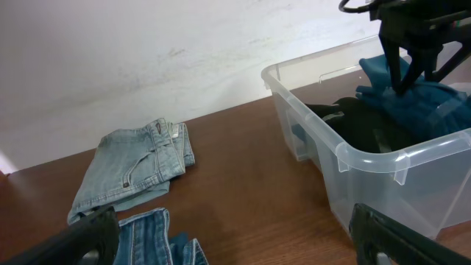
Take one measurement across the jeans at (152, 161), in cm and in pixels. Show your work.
Physical size ≈ 19.6 cm
Endpoints: (83, 180), (191, 151)
Size in pixels = √((191 − 83)² + (180 − 151)²) = 112 px
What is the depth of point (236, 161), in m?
0.426
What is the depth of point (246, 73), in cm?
60.1
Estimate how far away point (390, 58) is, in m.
0.283
